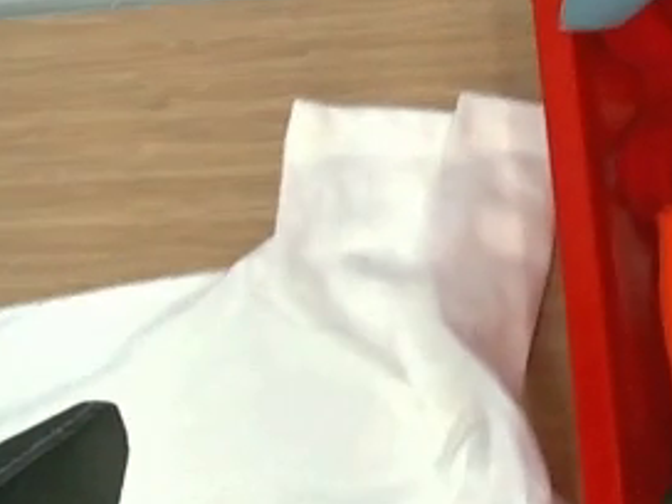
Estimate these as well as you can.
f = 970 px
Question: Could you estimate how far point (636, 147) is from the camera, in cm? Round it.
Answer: about 37 cm

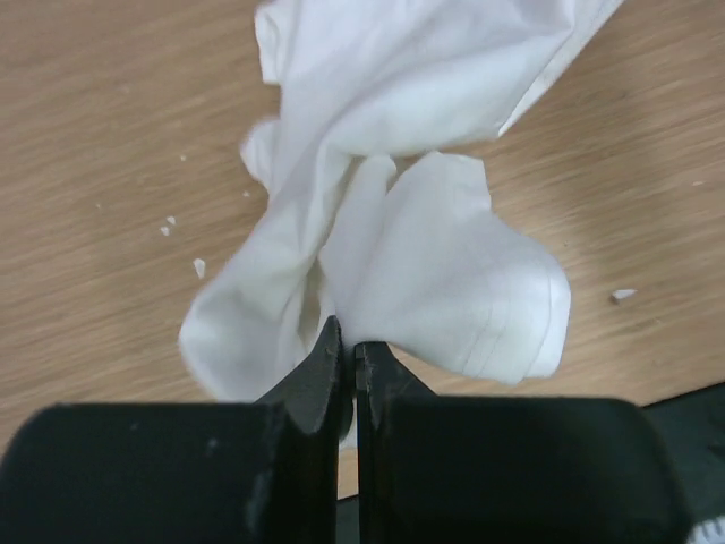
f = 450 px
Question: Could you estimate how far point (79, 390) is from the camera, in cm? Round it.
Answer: about 37 cm

